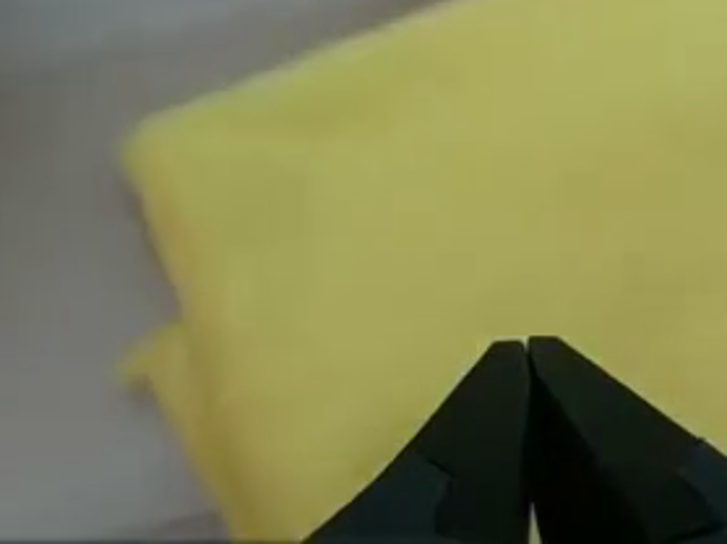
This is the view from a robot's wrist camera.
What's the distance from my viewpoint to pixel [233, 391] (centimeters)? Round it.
14 cm
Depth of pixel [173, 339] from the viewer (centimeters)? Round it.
15 cm
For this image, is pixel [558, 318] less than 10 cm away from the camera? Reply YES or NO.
NO
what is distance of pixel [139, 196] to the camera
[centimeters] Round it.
16 cm
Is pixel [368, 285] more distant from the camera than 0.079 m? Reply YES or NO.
YES
